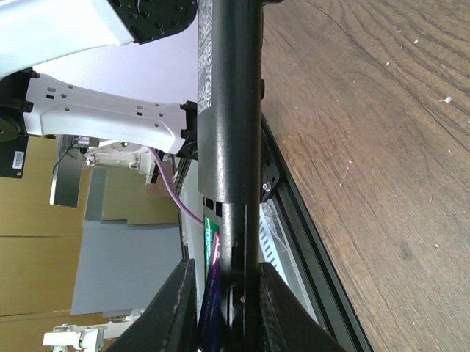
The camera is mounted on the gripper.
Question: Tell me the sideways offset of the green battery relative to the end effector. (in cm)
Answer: 0.9 centimeters left.

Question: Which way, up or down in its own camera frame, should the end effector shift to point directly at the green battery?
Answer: Up.

